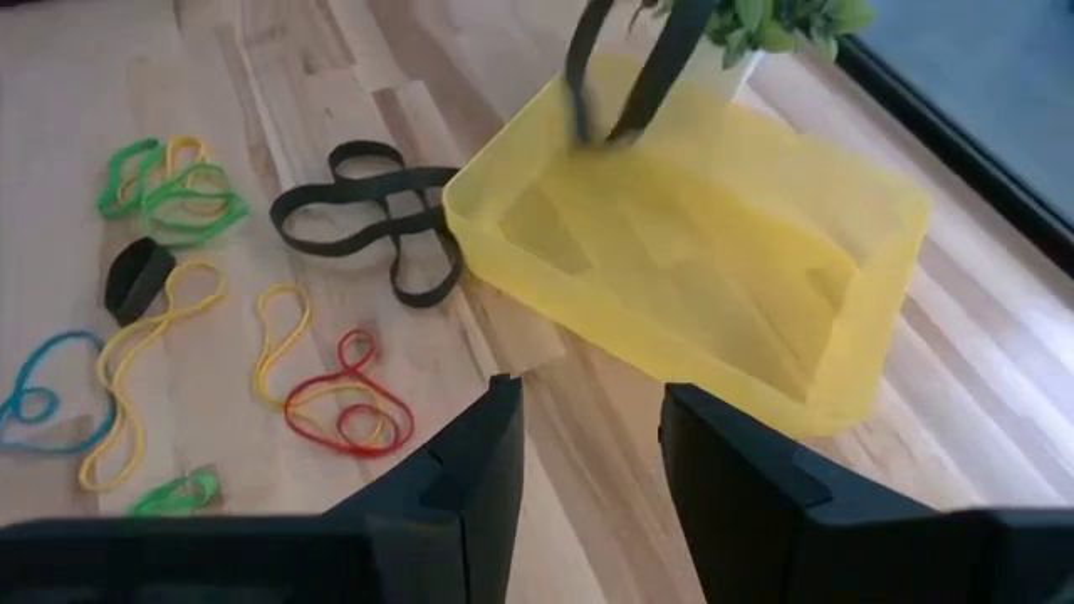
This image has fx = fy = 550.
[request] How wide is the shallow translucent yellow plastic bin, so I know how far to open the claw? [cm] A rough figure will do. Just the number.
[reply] 26
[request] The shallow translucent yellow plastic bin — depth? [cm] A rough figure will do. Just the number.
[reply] 40
